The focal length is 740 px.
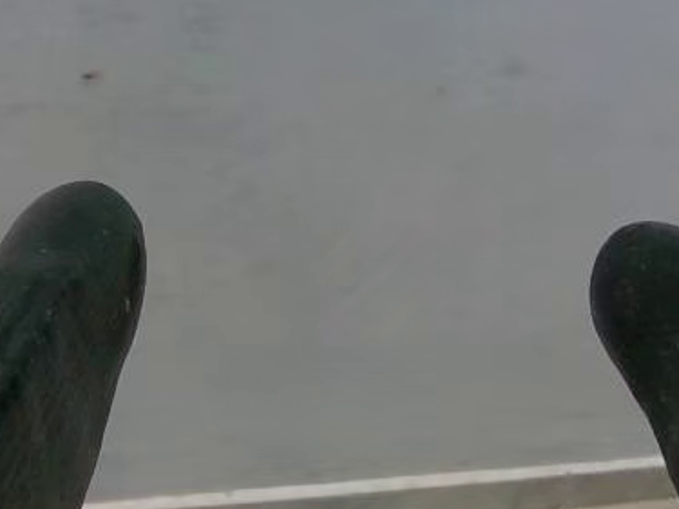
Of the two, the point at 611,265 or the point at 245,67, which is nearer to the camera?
the point at 611,265

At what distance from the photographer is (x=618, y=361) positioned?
0.103m

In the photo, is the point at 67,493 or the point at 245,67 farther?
the point at 245,67

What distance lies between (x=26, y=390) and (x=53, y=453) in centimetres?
1.0

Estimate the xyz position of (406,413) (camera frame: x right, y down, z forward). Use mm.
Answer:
(84, 199, 942)

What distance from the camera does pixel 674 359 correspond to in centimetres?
8.7

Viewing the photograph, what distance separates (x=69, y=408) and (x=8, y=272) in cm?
1.5

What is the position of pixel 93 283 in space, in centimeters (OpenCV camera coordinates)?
(-2.7, 0.3, 8.1)

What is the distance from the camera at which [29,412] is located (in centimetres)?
6.6

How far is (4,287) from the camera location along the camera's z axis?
0.073 meters

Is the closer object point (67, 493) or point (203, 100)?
point (67, 493)

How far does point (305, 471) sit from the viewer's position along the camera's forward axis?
0.961m

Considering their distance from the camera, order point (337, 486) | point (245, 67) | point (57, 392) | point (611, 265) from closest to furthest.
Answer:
point (57, 392) < point (611, 265) < point (245, 67) < point (337, 486)

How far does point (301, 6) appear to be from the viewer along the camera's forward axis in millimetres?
622

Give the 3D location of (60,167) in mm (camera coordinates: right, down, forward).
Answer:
(-253, -79, 659)

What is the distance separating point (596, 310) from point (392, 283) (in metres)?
0.713

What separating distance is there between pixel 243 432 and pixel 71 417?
33.35 inches

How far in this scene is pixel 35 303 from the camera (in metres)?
0.071

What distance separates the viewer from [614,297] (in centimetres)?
10.1

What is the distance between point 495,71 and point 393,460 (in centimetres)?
53.5

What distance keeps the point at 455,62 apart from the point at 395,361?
370mm

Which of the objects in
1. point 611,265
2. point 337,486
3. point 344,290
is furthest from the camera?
point 337,486

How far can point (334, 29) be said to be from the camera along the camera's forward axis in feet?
2.100
